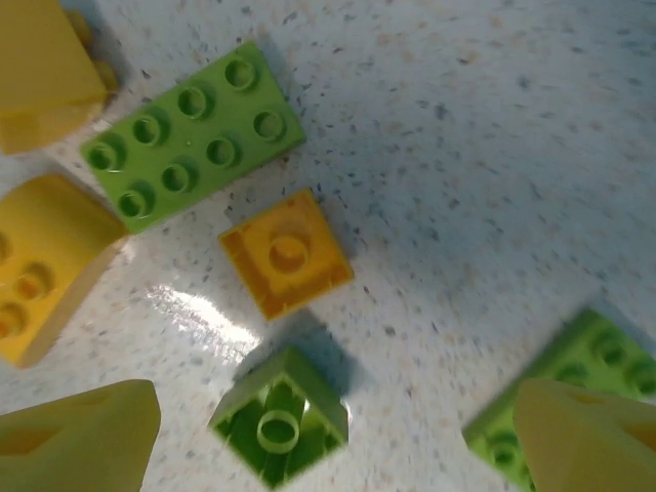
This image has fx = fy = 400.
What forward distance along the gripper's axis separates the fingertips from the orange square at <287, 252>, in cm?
4.6 centimeters
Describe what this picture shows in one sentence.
Green and yellow-orange toy building bricks lie scattered on a pale speckled surface, with two gripper fingers visible at the bottom corners.
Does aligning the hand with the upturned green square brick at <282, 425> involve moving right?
No
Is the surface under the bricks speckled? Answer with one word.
Yes
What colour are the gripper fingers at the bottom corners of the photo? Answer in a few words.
Yellow
